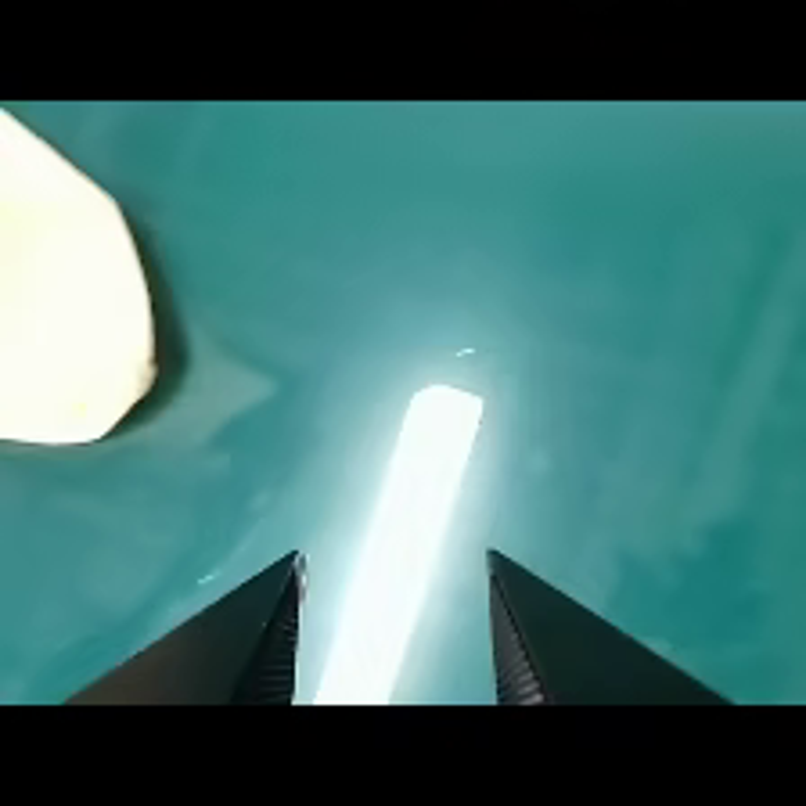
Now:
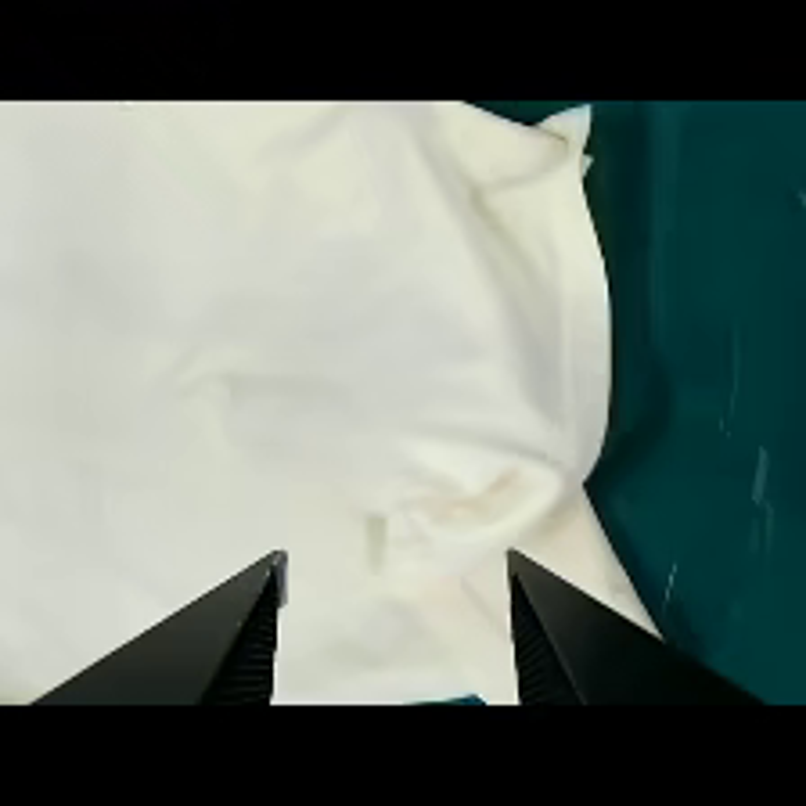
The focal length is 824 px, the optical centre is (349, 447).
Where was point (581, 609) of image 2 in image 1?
on the gripper
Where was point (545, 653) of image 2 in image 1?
on the gripper
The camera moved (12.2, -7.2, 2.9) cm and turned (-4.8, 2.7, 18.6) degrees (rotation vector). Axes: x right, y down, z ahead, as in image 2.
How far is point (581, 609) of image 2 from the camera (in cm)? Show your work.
Same point in image 1: it moves with the camera, so can't triangulate
Estimated depth ≈ 13.3 cm
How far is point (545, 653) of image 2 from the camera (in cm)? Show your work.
Same point in image 1: it moves with the camera, so can't triangulate
Estimated depth ≈ 13.6 cm
